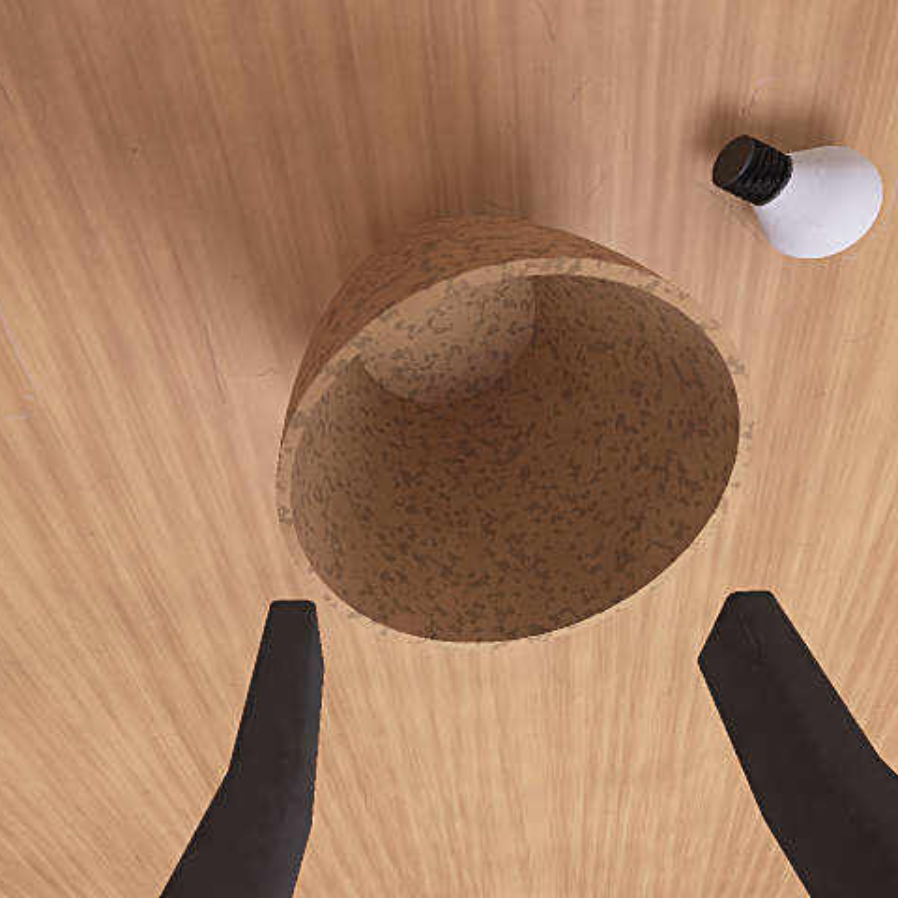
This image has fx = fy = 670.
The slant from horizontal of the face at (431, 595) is 84 deg.
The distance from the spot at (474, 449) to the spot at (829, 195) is 0.099 m.
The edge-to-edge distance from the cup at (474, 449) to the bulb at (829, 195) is 0.038 m.
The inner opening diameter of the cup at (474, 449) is 0.078 m.
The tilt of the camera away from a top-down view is 36 deg.
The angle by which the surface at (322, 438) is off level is 78 deg.
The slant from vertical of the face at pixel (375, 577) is 6 deg.
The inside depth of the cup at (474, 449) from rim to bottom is 0.073 m.
